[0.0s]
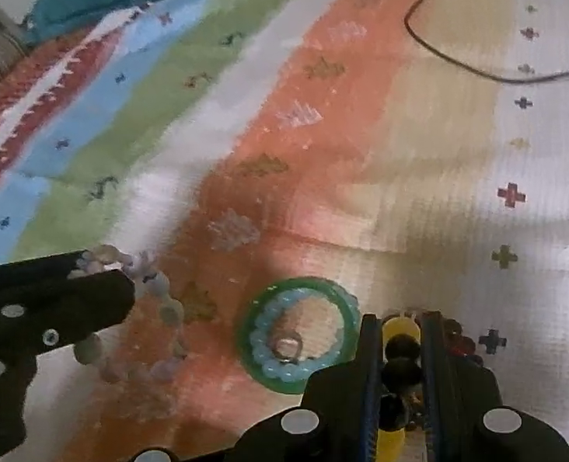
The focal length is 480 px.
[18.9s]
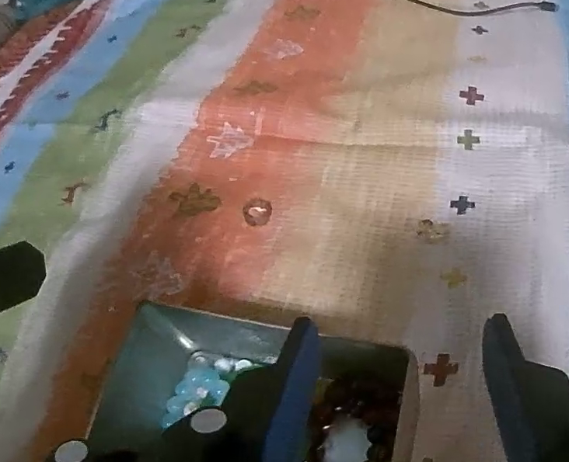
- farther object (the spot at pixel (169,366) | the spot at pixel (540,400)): the spot at pixel (169,366)
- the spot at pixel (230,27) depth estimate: 49.8 centimeters
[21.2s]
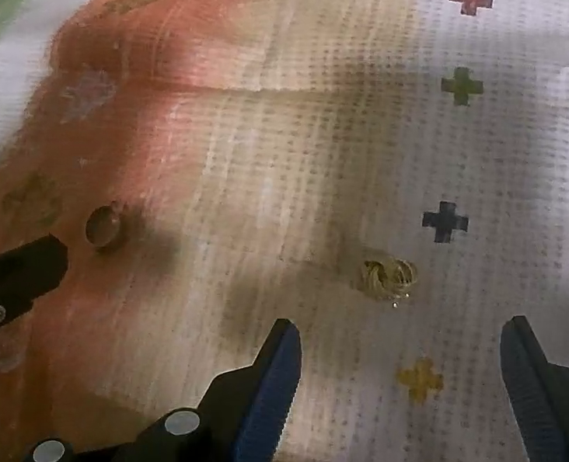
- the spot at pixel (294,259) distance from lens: 17.4 centimeters
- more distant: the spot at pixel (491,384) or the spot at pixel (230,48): the spot at pixel (230,48)
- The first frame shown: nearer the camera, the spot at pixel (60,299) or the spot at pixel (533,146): the spot at pixel (60,299)
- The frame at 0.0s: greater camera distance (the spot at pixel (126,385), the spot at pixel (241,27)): the spot at pixel (241,27)
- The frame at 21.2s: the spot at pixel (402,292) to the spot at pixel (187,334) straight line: 8.1 centimeters
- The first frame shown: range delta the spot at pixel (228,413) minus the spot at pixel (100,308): 12.8 centimeters
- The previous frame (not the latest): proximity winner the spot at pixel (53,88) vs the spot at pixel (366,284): the spot at pixel (366,284)
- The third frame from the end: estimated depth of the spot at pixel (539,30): 41.3 centimeters
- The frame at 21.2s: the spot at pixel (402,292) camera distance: 15.8 centimeters
